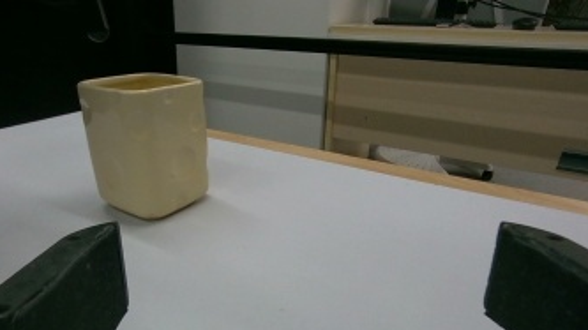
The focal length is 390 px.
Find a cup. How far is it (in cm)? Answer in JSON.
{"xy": [143, 108], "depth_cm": 28.0}
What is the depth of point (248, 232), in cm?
31.5
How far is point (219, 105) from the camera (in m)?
1.839
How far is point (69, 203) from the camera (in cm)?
35.8
